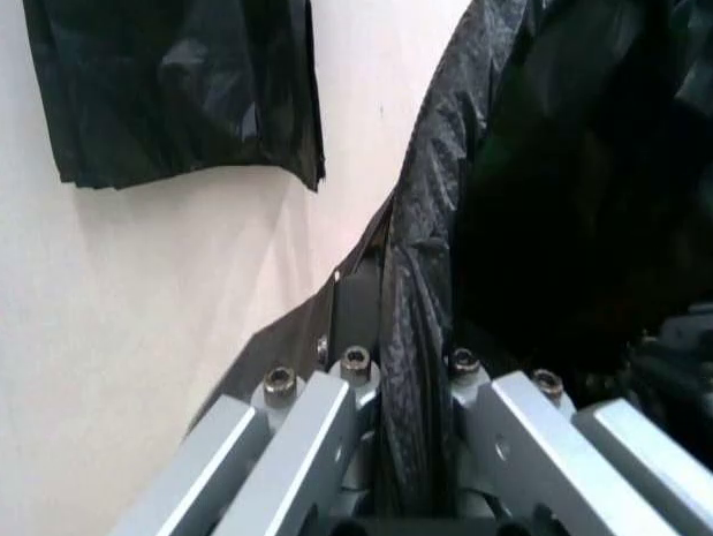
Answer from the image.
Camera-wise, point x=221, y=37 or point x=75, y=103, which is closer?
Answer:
Point x=75, y=103
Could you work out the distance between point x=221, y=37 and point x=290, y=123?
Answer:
10.1 cm
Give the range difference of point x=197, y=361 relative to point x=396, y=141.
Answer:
-7.2 cm
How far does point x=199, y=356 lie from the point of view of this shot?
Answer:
43.9 cm
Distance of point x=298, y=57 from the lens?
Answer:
29.3 cm
